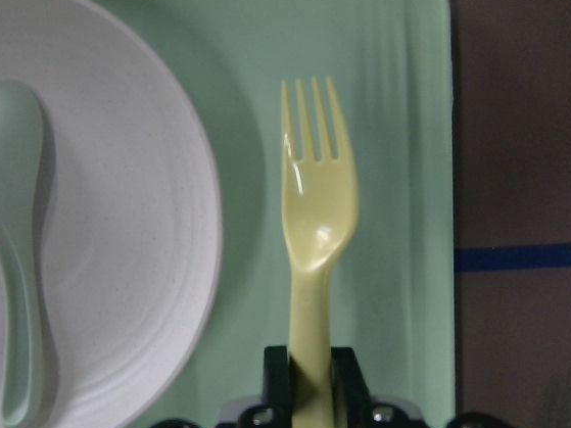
depth at the point at (478, 115) - 199 mm.
distance from the point at (563, 192) to the point at (552, 123) - 29 mm.
the point at (125, 93) observed depth - 198 mm.
estimated depth of the point at (552, 123) - 196 mm.
less depth (the point at (406, 220) vs the point at (414, 422)) - The point at (414, 422).
sensor-to-point at (563, 192) distance - 197 mm.
